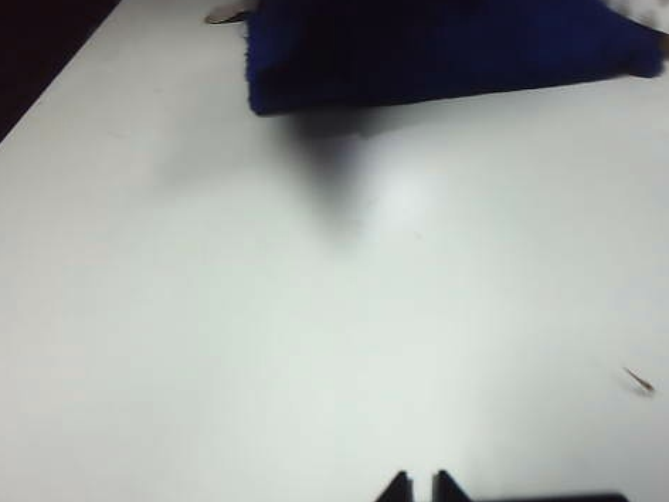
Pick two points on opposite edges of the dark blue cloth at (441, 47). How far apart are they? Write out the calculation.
Physical size: about 21.5 cm
Edges: (250, 47), (658, 47)
Apparent size = 658 - 250 = 408 px
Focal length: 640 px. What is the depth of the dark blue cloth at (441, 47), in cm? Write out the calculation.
Distance = focal length * physical size / apparent size = 640 * 21.5 / 408 = 33.7 cm
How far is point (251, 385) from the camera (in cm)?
19.9
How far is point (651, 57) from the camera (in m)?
0.294
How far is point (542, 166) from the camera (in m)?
0.257
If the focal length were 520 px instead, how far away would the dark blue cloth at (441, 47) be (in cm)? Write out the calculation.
Distance = focal length * physical size / apparent size = 520 * 21.5 / 408 = 27.4 cm
